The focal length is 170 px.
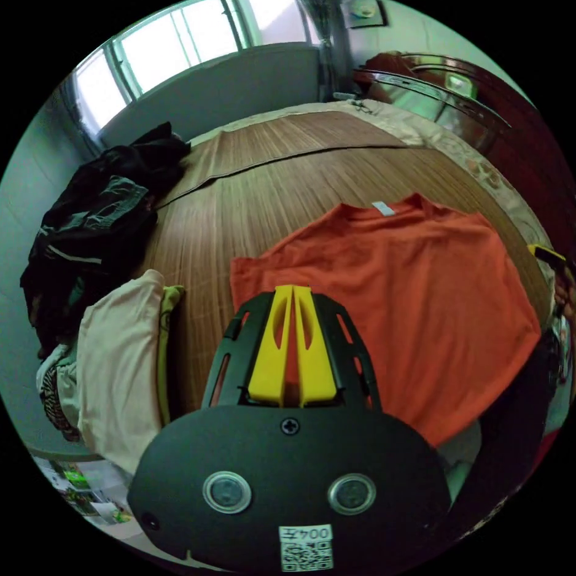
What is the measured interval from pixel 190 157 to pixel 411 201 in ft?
3.92

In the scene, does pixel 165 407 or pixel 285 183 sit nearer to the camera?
pixel 165 407

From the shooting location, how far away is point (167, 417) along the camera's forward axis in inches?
8.55

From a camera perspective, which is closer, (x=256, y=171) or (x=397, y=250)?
(x=397, y=250)

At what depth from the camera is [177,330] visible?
339 millimetres

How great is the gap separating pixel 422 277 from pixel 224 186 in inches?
25.91

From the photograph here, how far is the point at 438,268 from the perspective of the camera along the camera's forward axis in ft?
0.94

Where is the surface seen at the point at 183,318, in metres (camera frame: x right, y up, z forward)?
(-0.237, -0.068, 0.349)

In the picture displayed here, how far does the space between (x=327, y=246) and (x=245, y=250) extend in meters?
0.19

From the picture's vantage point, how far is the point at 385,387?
21.9 centimetres

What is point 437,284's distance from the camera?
0.27m

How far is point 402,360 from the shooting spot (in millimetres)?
234

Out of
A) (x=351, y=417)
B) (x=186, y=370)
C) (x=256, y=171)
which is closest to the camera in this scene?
(x=351, y=417)

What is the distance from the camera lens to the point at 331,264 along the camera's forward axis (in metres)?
0.33

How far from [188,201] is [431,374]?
85.1cm

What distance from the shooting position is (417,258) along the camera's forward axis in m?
0.31

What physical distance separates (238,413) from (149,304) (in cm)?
34.7

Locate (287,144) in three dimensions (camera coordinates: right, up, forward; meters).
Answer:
(-0.003, 0.657, 0.631)

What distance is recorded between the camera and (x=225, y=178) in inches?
22.22

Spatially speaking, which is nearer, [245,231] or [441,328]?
[441,328]

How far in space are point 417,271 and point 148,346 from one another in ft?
1.78

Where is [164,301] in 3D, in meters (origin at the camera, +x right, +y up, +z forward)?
(-0.262, -0.028, 0.311)

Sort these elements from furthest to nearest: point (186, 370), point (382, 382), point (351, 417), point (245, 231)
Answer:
point (245, 231), point (186, 370), point (382, 382), point (351, 417)
